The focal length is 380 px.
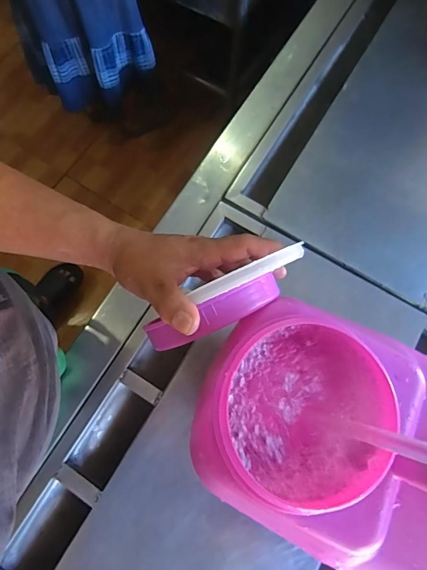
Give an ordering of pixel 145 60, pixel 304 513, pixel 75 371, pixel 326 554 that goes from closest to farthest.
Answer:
pixel 304 513 → pixel 326 554 → pixel 75 371 → pixel 145 60

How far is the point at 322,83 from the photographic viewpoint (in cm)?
82.2

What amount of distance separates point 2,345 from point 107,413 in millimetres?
370

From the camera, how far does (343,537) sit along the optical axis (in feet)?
0.899

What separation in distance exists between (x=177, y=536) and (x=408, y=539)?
41.7 cm

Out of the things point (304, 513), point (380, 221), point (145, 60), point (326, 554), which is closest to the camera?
point (304, 513)

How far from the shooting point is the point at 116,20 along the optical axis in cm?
95.2

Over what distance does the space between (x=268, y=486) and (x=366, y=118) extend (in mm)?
786

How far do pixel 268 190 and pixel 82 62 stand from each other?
0.723 metres

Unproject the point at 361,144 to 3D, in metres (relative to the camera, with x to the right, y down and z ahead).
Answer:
(0.307, -0.296, 0.791)

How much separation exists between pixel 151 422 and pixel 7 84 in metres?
1.563

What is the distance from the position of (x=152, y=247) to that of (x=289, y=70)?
2.295 feet

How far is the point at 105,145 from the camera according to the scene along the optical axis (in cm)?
151.1

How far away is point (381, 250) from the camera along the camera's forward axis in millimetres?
735

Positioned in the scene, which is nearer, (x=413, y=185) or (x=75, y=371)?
(x=75, y=371)

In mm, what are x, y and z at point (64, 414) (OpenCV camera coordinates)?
(-252, 214, 656)

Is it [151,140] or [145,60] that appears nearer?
[145,60]

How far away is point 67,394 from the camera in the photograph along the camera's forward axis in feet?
2.197

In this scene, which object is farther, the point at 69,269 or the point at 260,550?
the point at 69,269

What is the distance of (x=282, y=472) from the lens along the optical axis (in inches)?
10.54

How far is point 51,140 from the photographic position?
155.4 centimetres

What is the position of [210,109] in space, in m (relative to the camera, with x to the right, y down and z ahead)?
(-0.014, -0.636, 1.332)

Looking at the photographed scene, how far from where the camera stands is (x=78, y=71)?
106.4cm
